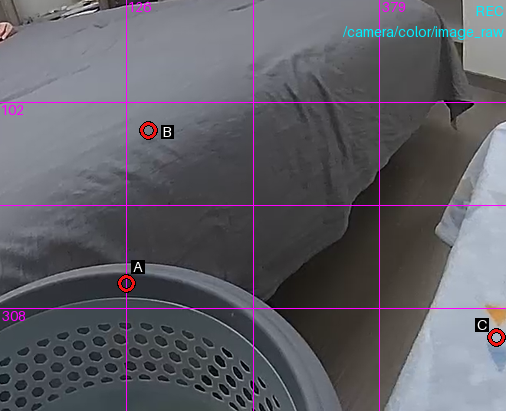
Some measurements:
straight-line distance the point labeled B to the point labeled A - 23.0 centimetres
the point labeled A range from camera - 26.6 centimetres
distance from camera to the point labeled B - 45.8 centimetres
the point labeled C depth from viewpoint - 21.7 centimetres
